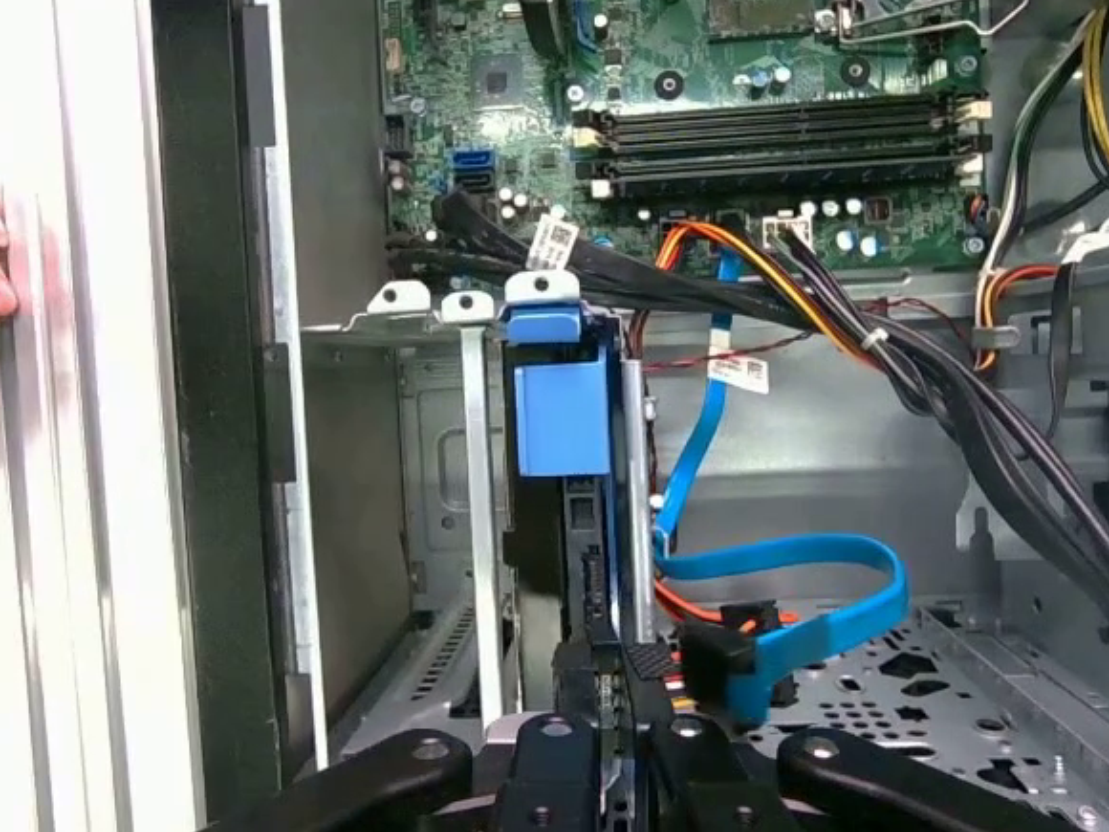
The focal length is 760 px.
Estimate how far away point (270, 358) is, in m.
0.172
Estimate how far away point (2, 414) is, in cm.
36.0
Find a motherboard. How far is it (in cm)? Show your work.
Pixel: (616, 75)
Edge pixels: (387, 93), (981, 93)
Size in the image = 981 − 387 = 594 px
True size ≈ 24.1 cm
Distance from the camera = focal length × true size ÷ size in the image = 760 × 24.1 ÷ 594 = 30.8 cm
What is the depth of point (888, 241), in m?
0.308
